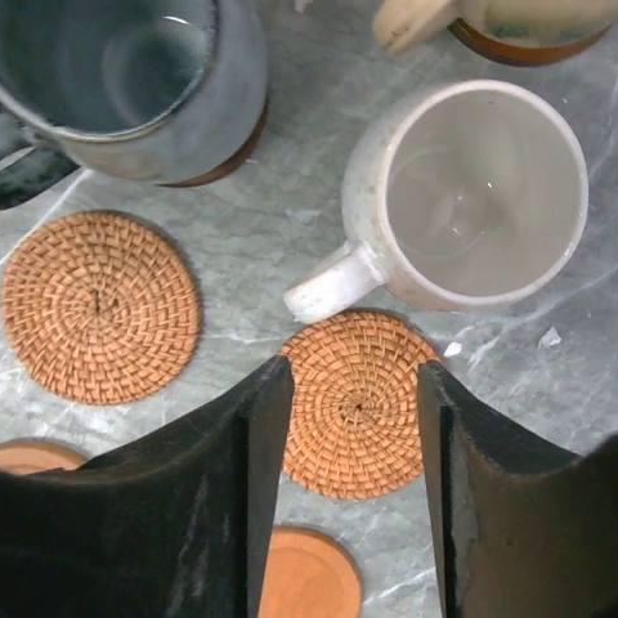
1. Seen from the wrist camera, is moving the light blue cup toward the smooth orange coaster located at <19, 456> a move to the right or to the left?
left
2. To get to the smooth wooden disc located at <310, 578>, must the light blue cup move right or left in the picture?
right
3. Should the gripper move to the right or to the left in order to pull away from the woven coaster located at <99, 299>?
right
